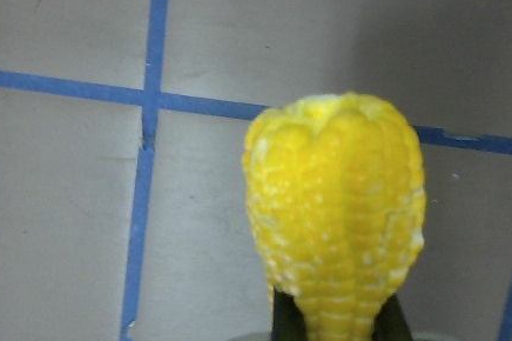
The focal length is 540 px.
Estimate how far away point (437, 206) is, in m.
0.323
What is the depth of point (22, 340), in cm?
35.2
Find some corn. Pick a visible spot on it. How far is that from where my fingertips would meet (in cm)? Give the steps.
Where the fingertips would meet: at (330, 311), depth: about 16.0 cm
Corn: at (336, 199), depth: about 14.6 cm
Ahead = object depth - fingertip depth = 14.6 - 16.0 = -1.4 cm
Right of the fingertips: about 0.1 cm
Down from the fingertips: about -3.5 cm
Distance = sqrt(ahead^2 + right^2 + down^2) = sqrt((-1.4)^2 + 0.1^2 + (-3.5)^2) = 3.8 cm
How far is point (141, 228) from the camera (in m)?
0.333
